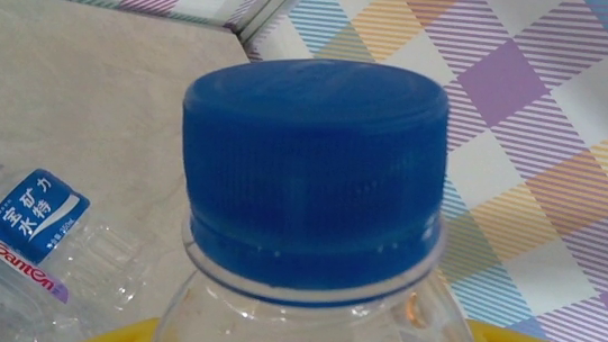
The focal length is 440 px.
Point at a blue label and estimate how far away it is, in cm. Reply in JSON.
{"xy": [38, 212], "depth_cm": 31.1}
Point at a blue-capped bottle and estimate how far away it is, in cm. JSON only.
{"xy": [316, 330], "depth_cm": 6.8}
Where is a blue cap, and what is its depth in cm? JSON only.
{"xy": [314, 158], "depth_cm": 6.0}
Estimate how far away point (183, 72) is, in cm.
60.9
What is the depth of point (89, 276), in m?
0.363
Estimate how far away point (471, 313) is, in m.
0.677
